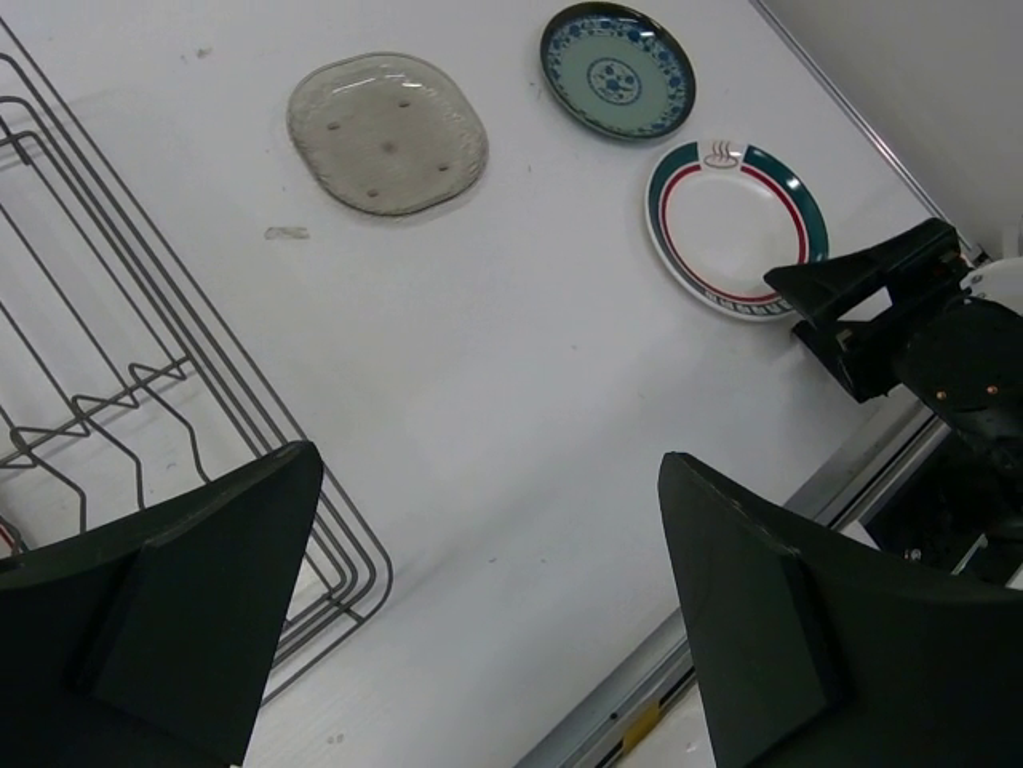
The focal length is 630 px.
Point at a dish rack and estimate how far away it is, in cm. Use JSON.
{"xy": [136, 399], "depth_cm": 39.8}
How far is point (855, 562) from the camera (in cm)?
7.9
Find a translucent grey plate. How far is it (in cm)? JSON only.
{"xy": [386, 128], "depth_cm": 50.1}
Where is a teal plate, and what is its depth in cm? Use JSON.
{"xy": [616, 71], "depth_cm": 57.8}
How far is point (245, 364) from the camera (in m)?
0.422
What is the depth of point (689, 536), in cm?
12.3
